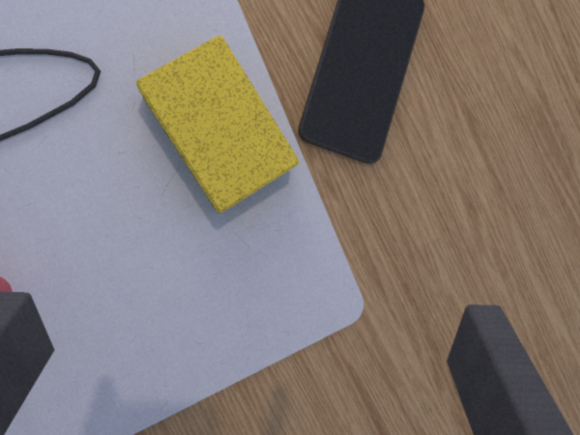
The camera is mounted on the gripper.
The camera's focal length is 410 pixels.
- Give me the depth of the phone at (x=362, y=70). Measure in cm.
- 34.6 centimeters
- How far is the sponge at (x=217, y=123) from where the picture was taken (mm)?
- 294 millimeters
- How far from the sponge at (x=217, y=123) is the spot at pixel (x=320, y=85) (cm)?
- 9.8 centimeters
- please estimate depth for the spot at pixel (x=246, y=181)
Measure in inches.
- 11.7 inches
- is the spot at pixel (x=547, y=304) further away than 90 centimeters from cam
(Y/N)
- N
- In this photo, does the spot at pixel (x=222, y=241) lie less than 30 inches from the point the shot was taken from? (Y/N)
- Y
